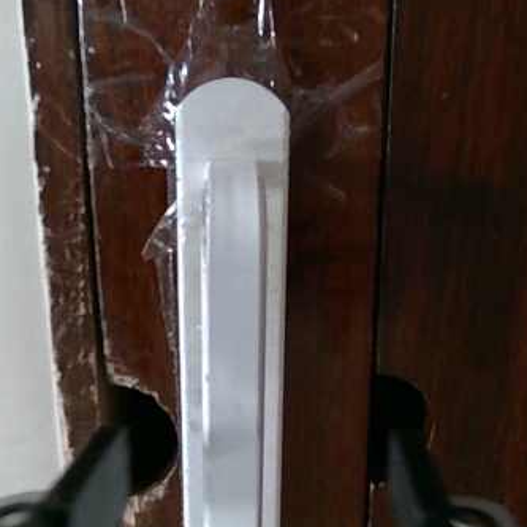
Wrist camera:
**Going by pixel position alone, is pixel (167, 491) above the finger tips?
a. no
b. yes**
a. no

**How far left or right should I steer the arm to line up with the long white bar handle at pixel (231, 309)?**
left: 0.005 meters

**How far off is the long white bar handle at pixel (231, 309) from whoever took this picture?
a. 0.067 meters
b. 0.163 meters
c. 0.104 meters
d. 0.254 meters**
b. 0.163 meters

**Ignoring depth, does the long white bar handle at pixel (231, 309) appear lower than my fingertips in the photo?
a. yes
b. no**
b. no

